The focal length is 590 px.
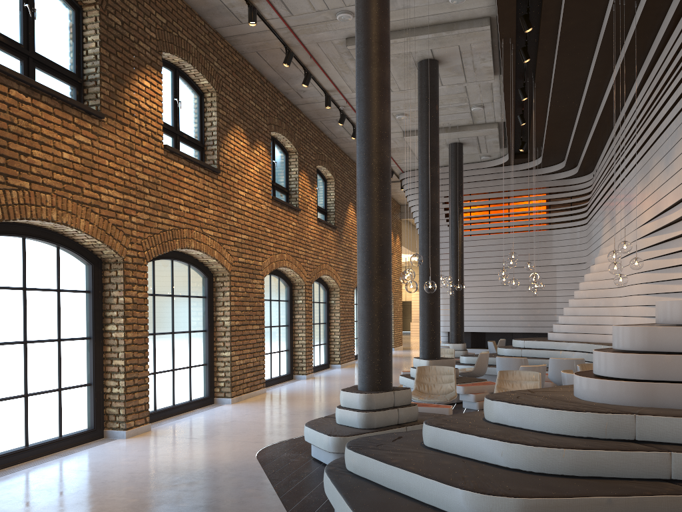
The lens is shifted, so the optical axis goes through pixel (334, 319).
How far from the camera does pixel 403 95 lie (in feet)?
40.8

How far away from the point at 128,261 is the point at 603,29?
7469mm

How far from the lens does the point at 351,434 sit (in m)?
5.77

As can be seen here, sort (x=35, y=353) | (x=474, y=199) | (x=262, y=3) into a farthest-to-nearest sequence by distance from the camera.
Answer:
(x=474, y=199) → (x=262, y=3) → (x=35, y=353)

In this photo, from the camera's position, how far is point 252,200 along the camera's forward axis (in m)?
10.9

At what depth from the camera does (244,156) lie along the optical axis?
1053 cm

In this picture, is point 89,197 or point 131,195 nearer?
point 89,197

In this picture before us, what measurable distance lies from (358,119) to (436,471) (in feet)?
13.3

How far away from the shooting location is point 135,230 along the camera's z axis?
823cm

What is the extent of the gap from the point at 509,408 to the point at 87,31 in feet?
21.0

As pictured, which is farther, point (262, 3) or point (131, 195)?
point (262, 3)

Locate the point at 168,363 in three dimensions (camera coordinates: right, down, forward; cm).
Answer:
(-250, 66, 886)

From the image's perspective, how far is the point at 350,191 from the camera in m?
17.5

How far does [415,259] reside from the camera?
7587 millimetres

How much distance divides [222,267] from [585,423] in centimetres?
717

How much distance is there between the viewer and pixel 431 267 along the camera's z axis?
409 inches

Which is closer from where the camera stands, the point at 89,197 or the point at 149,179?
the point at 89,197

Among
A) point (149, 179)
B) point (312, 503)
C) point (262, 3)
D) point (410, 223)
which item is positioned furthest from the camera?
point (410, 223)

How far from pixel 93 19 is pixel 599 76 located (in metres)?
8.11

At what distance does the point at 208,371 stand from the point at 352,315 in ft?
26.9

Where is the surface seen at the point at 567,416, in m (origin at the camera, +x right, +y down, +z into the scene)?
(1.49, 0.62, 3.77)

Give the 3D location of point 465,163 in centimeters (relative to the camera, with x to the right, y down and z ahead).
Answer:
(409, -484, 1824)

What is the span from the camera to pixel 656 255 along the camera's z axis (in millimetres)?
8781
